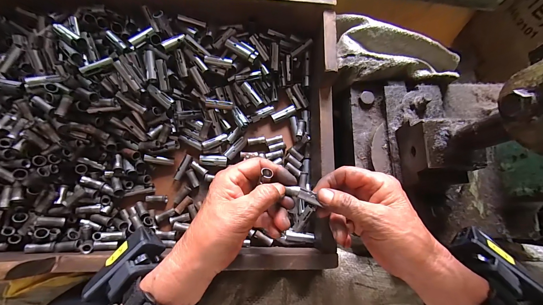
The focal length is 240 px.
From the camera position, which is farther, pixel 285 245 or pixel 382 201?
pixel 285 245

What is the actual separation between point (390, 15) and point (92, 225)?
0.70 meters

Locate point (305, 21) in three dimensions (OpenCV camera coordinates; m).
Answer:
(0.046, -0.179, 0.331)

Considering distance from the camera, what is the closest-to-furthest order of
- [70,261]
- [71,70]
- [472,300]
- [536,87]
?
1. [536,87]
2. [472,300]
3. [70,261]
4. [71,70]

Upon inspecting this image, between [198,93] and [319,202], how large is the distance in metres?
0.22

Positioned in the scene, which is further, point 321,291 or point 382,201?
point 321,291

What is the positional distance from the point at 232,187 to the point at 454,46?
0.70 meters

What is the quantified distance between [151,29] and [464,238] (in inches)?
16.72

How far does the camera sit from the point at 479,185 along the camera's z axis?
313 mm

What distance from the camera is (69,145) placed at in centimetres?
28.7

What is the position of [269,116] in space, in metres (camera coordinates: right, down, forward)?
(-0.003, -0.053, 0.354)

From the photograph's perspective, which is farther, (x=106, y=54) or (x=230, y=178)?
(x=106, y=54)

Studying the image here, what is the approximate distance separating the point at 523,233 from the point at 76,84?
1.869ft

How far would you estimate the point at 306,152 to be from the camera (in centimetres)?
34.4

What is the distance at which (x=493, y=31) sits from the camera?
0.52m

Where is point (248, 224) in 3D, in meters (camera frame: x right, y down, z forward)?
(-0.020, 0.063, 0.211)

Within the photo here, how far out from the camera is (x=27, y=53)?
0.931ft

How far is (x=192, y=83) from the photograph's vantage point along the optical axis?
326mm

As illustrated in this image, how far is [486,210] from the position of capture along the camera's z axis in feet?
1.01

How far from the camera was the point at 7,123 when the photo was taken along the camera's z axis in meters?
0.27

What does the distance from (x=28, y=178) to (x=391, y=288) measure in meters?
0.45

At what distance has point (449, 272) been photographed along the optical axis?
0.658ft

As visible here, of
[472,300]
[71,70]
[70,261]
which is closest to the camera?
[472,300]
